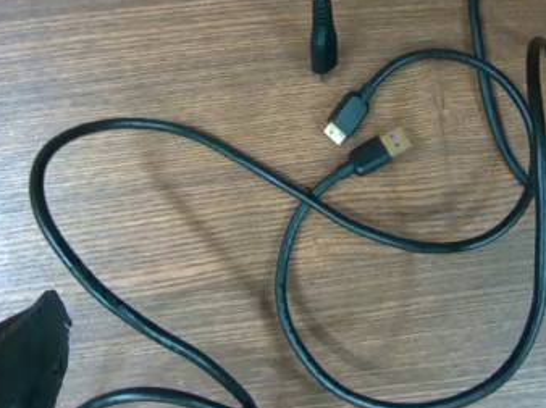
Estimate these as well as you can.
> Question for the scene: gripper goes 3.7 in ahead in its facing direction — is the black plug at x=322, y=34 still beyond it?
yes
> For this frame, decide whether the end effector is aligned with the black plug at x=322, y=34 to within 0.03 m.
yes
